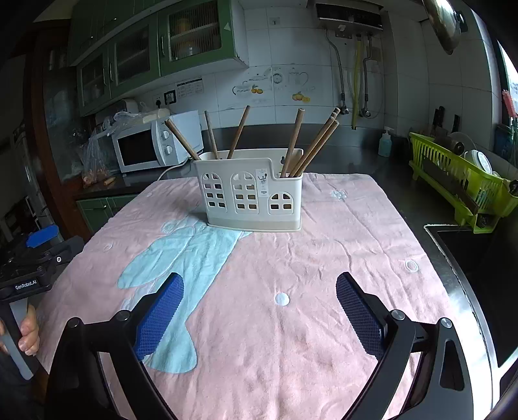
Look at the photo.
(1) Is more or less of the white microwave at pixel (142,146) found on the photo's right half than on its left half?
Solution: Less.
(2) To move the white microwave at pixel (142,146) toward the middle of the image, do I slide it left or right?
Solution: Right.
